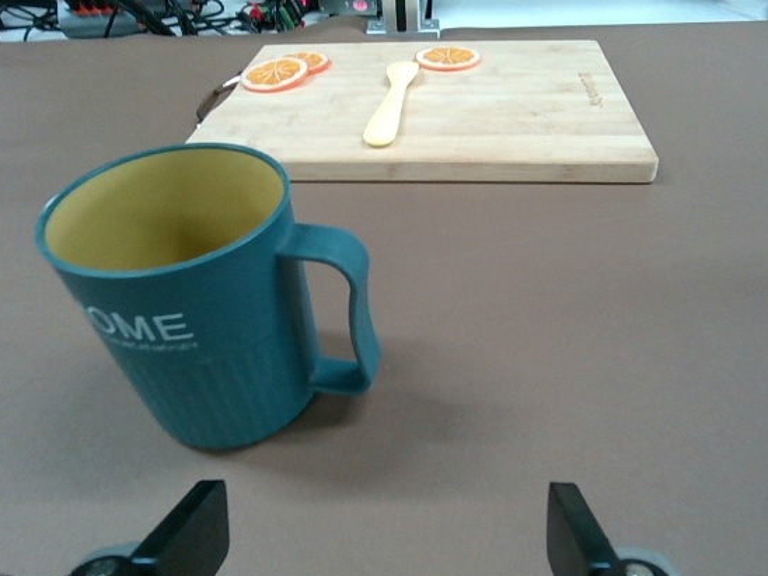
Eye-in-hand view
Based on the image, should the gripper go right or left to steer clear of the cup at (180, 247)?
right
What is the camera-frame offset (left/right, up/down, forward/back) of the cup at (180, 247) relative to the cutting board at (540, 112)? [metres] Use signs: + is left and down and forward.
0.195, 0.121, -0.171
